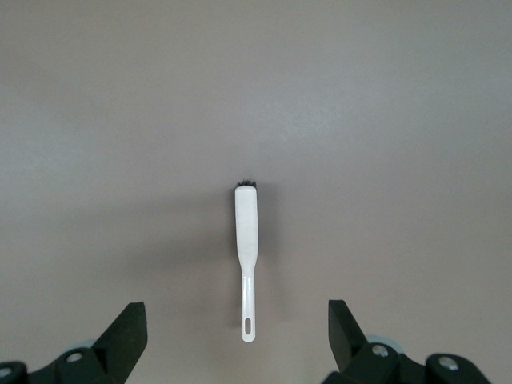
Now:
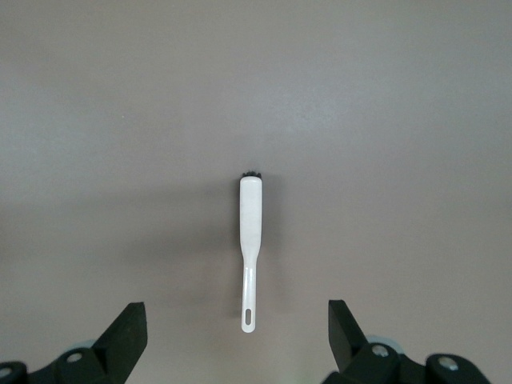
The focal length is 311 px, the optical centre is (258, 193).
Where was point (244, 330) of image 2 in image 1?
[244, 339]
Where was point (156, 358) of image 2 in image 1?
[157, 370]
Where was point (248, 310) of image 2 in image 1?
[247, 319]
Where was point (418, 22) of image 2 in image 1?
[405, 27]
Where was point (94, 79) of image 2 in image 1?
[88, 95]
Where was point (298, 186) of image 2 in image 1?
[293, 193]
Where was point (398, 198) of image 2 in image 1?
[394, 202]
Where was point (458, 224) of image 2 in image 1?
[456, 226]
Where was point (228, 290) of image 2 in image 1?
[227, 299]
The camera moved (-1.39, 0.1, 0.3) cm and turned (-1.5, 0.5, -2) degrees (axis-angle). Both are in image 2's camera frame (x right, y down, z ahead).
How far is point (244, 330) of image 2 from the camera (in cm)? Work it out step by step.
Same point in image 1: (244, 339)
Lens distortion: small
With the camera's turn undone = (244, 339) rotated by (1.5, -0.5, 2) degrees = (237, 329)
Shift in x = 237 − 244 = -7 px, too small to triangulate
Estimated depth ≈ 56.6 cm
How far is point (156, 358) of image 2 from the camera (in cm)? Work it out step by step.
Same point in image 1: (157, 370)
Lens distortion: small
With the camera's turn undone = (157, 370) rotated by (1.5, -0.5, 2) degrees = (150, 356)
Shift in x = 150 − 156 = -6 px, too small to triangulate
Estimated depth ≈ 65.1 cm
